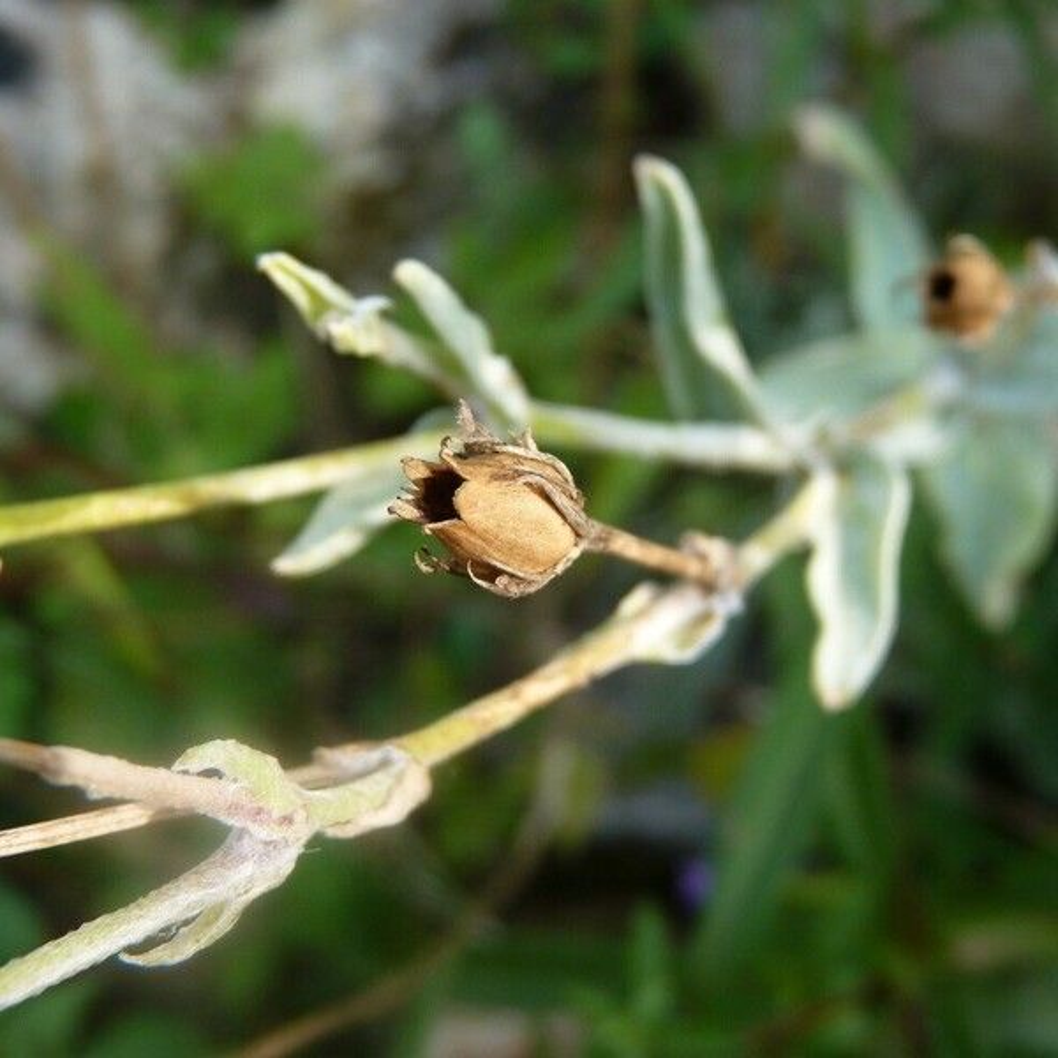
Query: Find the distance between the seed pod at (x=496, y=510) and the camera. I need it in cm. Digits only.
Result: 12.3
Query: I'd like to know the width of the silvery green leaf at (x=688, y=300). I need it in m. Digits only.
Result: 0.006
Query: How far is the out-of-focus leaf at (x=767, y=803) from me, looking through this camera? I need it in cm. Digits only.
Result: 21.6
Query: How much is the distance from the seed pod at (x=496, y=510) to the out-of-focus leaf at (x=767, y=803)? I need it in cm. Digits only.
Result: 10.0
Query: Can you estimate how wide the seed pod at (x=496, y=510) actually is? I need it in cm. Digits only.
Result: 0.8
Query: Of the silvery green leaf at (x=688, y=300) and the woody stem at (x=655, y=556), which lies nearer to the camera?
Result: woody stem
